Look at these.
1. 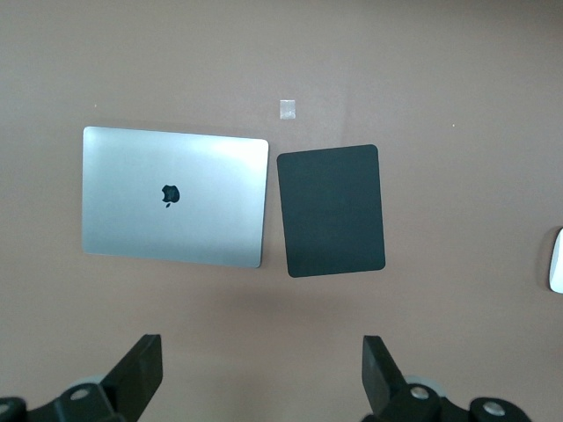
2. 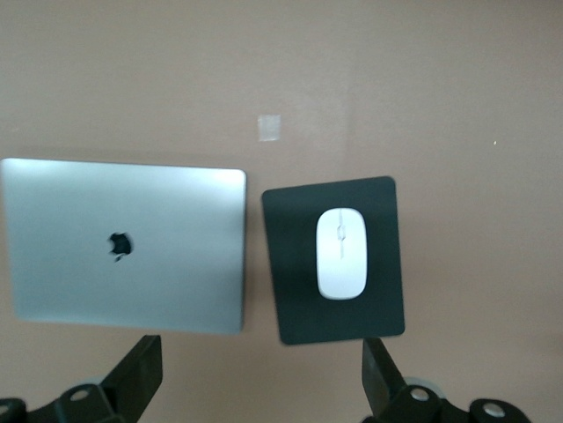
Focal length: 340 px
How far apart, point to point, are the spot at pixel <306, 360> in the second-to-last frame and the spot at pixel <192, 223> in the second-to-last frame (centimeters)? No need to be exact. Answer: 31
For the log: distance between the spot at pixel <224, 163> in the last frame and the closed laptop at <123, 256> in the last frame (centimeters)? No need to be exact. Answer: 17
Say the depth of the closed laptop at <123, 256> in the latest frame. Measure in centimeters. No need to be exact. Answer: 43
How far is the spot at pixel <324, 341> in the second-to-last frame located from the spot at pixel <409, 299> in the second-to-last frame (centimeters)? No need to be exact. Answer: 16
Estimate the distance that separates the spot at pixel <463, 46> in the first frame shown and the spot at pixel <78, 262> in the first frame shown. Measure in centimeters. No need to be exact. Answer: 73
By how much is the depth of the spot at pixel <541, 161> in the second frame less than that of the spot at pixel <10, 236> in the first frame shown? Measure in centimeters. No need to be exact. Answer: 19
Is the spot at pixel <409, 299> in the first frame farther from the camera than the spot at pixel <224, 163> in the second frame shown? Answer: Yep.
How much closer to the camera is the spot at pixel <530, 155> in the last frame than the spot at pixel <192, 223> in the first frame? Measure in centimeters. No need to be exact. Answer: 16
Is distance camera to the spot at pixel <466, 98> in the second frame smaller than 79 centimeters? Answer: Yep.
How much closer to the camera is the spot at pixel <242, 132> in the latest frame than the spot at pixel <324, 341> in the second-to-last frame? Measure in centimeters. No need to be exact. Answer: 18
